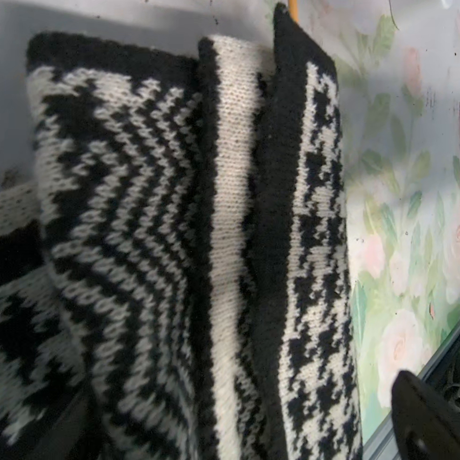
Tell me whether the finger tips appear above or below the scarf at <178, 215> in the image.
Below.
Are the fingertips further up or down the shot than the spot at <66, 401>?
Up.
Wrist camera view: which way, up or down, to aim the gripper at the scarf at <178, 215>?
Up.
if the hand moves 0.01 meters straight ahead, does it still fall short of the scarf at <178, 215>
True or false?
True.
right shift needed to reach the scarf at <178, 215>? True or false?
False.
